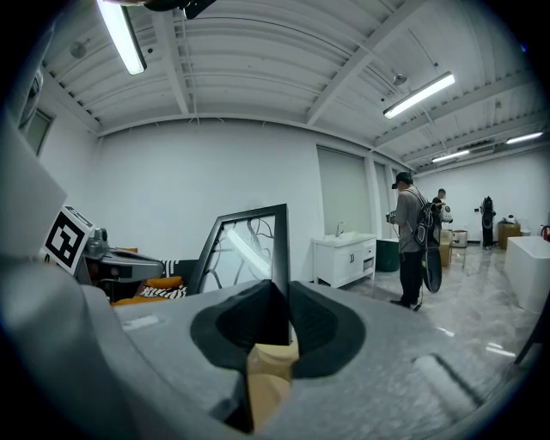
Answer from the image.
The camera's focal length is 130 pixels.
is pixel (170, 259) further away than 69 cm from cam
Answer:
Yes.
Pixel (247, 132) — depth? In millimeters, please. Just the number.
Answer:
1896
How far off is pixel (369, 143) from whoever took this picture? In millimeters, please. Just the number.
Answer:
2593
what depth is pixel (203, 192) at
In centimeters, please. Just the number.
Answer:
169.1
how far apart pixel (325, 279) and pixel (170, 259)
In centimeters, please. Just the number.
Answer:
231.0
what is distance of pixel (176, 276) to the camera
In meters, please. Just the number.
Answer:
1.399
